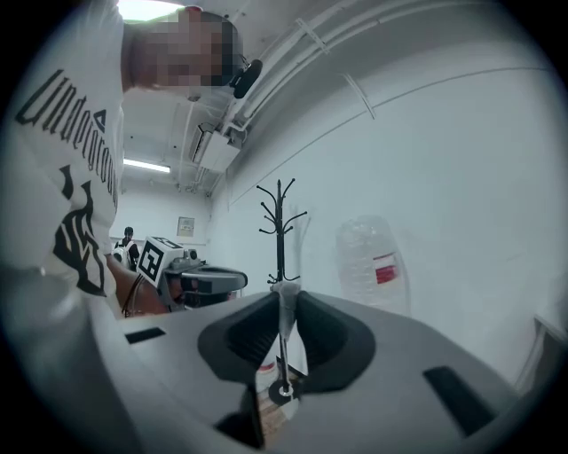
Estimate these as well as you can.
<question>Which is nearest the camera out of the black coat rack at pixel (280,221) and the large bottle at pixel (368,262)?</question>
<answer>the large bottle</answer>
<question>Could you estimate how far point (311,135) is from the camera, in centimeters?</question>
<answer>110.3 cm</answer>
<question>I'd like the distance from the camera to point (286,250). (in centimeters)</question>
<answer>116.7 cm</answer>
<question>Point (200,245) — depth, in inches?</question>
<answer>133.4 in</answer>
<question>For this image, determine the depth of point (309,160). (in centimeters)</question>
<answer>109.8 cm</answer>
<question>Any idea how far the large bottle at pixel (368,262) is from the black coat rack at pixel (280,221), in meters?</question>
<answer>0.617 m</answer>
